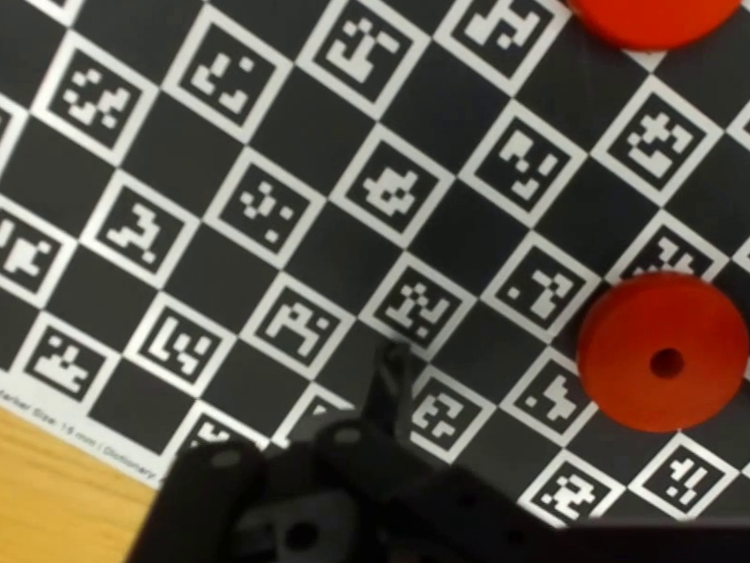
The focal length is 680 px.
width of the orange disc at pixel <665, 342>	37 millimetres.
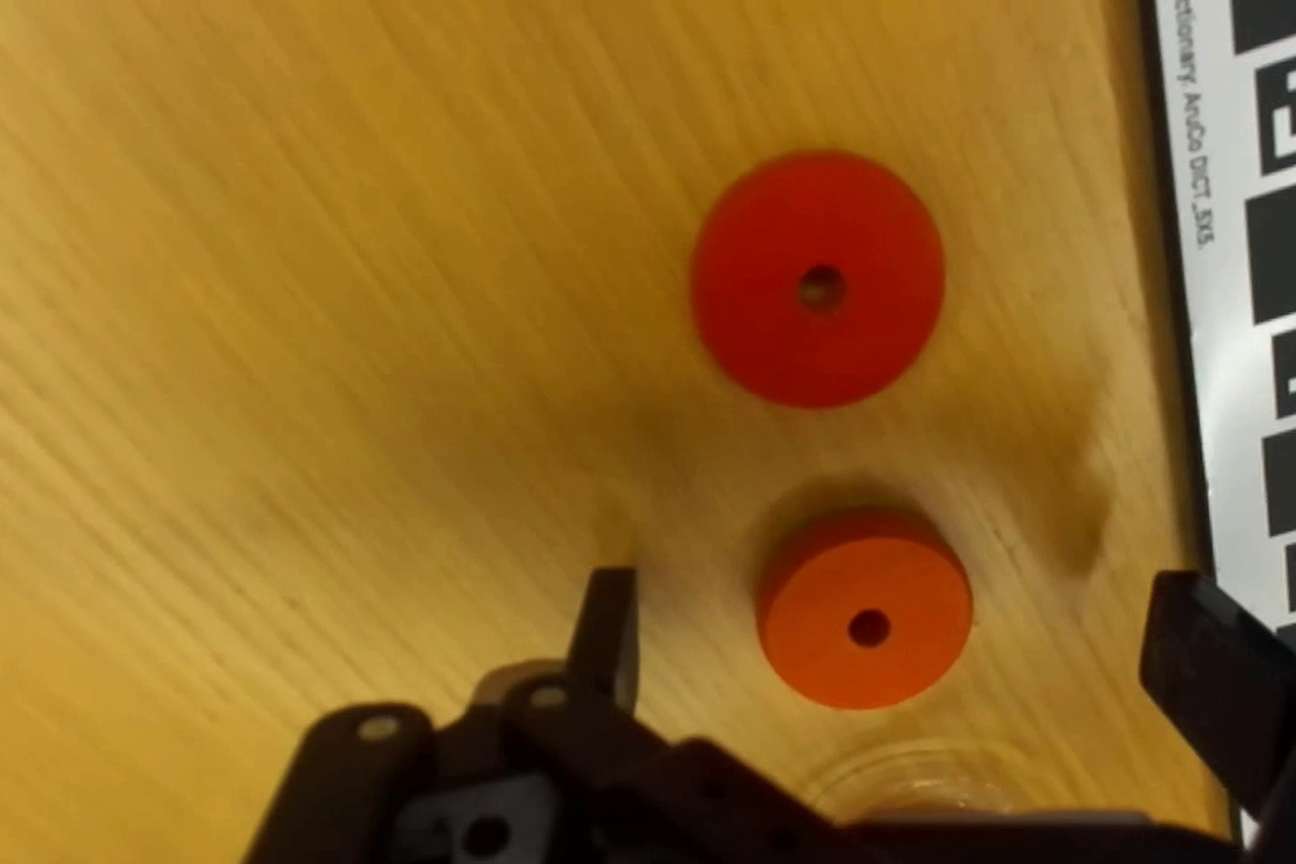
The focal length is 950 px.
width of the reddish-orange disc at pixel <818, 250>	36 millimetres.
